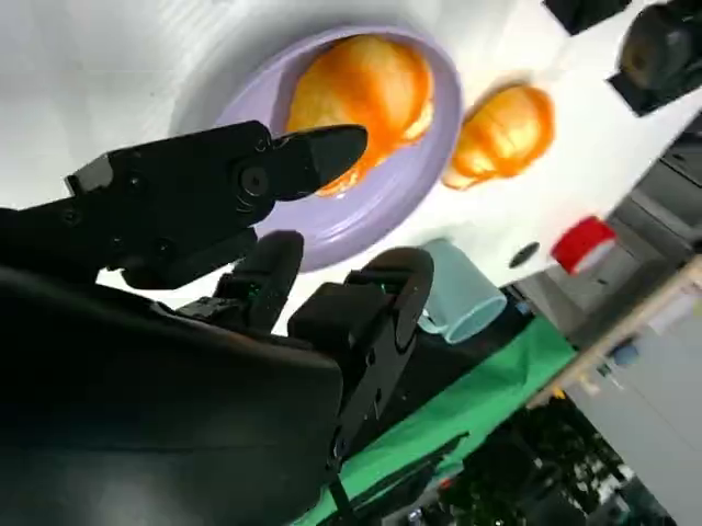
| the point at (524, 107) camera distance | 33 centimeters |
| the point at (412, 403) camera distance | 93 centimeters |
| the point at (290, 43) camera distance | 23 centimeters |
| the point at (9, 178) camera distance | 21 centimeters |
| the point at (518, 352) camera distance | 110 centimeters |
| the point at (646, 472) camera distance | 246 centimeters |
